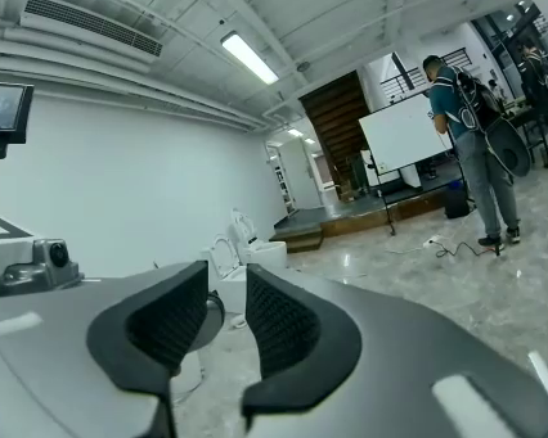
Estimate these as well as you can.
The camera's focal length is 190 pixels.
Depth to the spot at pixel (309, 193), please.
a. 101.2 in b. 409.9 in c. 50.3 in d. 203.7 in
d.
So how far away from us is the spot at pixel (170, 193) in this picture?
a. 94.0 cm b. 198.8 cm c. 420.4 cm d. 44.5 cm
b.
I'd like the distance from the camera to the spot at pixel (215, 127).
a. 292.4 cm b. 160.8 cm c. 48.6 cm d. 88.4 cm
a.
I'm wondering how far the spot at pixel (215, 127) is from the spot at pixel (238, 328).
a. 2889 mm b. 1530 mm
a.
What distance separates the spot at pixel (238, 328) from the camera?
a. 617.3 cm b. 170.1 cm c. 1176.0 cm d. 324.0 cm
b.
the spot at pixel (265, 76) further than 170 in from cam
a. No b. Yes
a.
